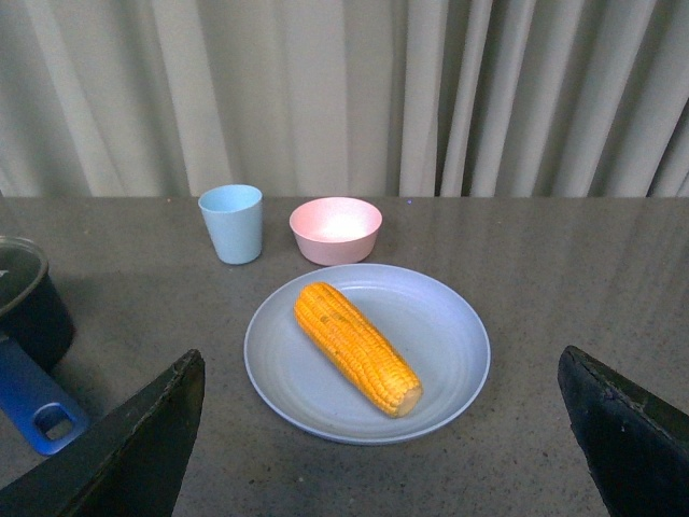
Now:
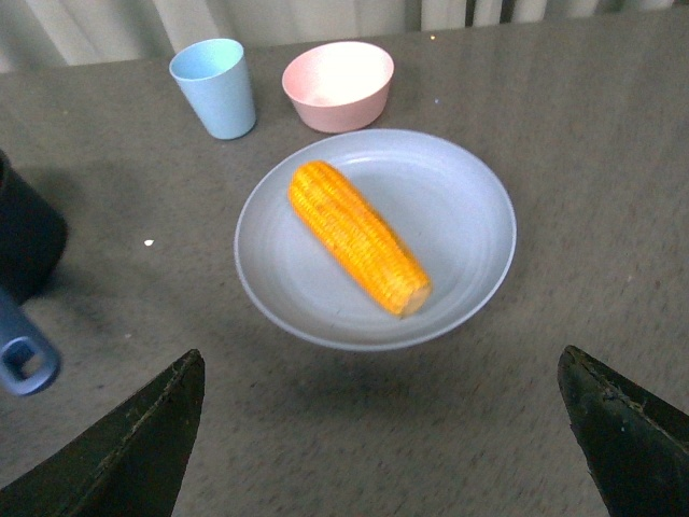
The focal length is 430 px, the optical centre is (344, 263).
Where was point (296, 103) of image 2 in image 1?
[300, 239]
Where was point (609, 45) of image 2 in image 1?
[546, 218]
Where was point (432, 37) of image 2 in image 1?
[409, 201]
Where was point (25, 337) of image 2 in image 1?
[57, 403]
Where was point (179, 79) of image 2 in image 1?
[206, 210]
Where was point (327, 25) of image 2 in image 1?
[324, 185]
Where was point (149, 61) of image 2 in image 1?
[167, 199]
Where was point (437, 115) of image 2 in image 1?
[416, 258]
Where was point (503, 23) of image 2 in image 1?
[463, 196]
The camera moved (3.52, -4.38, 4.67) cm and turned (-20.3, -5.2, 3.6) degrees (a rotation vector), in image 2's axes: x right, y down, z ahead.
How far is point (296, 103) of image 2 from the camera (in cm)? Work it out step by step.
Same point in image 1: (300, 239)
Lens distortion: small
Corrected for the turn = (300, 239) rotated by (20.3, 5.2, -3.6) degrees = (331, 79)
Parallax in x = 331 - 296 = 35 px
Pixels from centre = 331 - 344 = -13 px
Depth = (focal length · move right - pixels from centre · move ahead) / parallax = (430 · 3.52 - (-13) · 4.67) / 35 = (1513.6 - (-60.71)) / 35 = 1574.31 / 35 = 45.0 cm
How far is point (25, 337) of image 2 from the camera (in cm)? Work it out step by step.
Same point in image 1: (57, 403)
Lens distortion: small
Corrected for the turn = (57, 403) rotated by (20.3, 5.2, -3.6) degrees = (127, 258)
Parallax in x = 127 - 25 = 102 px
Pixels from centre = 127 - 344 = -217 px
Depth = (focal length · move right - pixels from centre · move ahead) / parallax = (430 · 3.52 - (-217) · 4.67) / 102 = (1513.6 - (-1013.39)) / 102 = 2526.99 / 102 = 24.8 cm
